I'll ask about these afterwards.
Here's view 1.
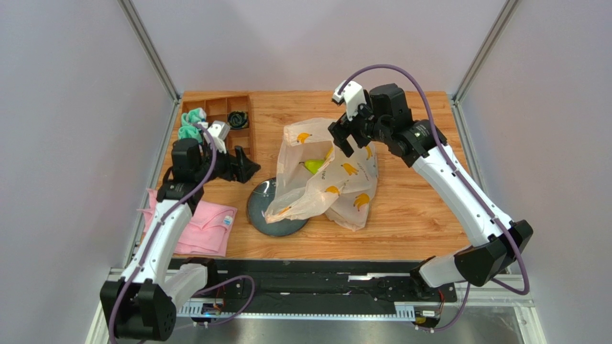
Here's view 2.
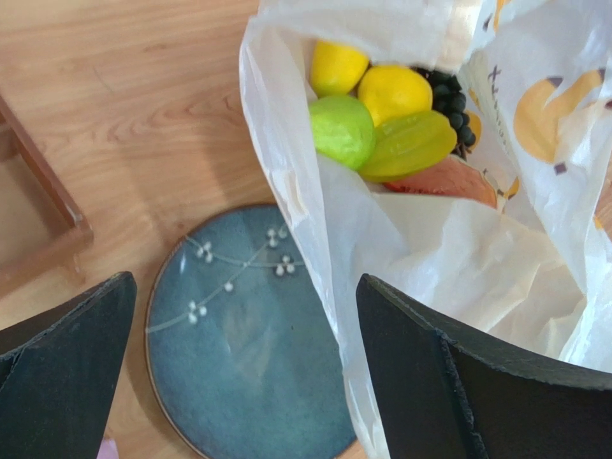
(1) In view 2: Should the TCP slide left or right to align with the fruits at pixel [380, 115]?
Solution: right
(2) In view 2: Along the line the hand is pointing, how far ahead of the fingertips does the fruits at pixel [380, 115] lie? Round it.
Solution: approximately 26 cm
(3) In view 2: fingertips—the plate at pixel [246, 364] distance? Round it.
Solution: approximately 21 cm
